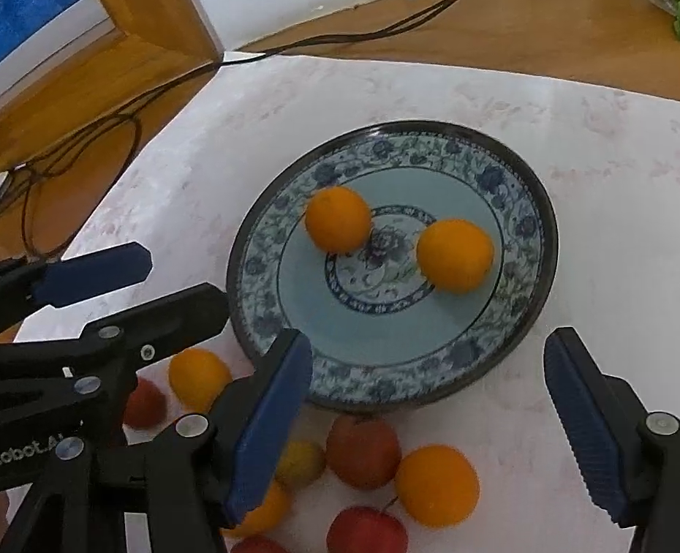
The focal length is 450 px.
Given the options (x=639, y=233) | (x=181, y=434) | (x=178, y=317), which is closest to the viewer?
(x=181, y=434)

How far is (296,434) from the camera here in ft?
0.685

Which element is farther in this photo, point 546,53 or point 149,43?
point 149,43

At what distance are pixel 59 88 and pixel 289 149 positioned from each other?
0.389 metres

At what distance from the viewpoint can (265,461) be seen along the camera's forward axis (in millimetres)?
87

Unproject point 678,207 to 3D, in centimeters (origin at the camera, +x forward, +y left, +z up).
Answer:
(18.9, -18.0, 3.3)

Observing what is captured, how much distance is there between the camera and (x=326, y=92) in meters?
0.348

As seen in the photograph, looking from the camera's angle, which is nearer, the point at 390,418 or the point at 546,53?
the point at 390,418

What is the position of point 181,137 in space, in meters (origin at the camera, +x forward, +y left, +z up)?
(0.381, 0.149, 0.120)

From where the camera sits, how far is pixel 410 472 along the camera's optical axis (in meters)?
0.160

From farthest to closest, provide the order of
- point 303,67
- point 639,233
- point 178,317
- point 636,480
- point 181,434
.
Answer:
point 303,67, point 639,233, point 178,317, point 181,434, point 636,480

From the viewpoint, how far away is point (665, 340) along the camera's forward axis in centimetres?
16.4

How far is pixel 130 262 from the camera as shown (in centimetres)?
18.9

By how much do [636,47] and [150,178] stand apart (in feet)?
1.389

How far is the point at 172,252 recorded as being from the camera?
30.4 centimetres

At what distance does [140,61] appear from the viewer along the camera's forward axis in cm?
44.9

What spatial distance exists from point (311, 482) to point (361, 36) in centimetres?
37.2

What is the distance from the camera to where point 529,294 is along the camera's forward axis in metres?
0.188

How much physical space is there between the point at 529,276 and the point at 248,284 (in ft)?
0.487

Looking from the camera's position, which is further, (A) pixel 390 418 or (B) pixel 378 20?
(B) pixel 378 20

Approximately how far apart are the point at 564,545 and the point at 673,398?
7.9 cm

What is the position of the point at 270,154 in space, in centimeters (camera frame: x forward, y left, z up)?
(32.3, 5.3, 8.8)

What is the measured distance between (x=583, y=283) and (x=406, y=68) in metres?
0.233
